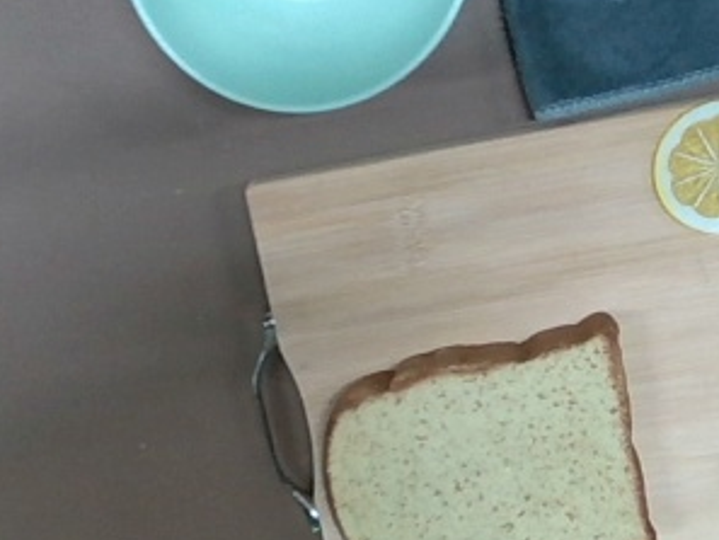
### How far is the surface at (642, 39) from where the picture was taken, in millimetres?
398

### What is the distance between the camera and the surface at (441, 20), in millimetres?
351

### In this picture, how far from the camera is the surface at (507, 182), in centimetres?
41.2

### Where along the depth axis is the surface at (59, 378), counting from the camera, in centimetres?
45.5

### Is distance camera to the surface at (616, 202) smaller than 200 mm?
Nope

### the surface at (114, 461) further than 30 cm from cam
Yep

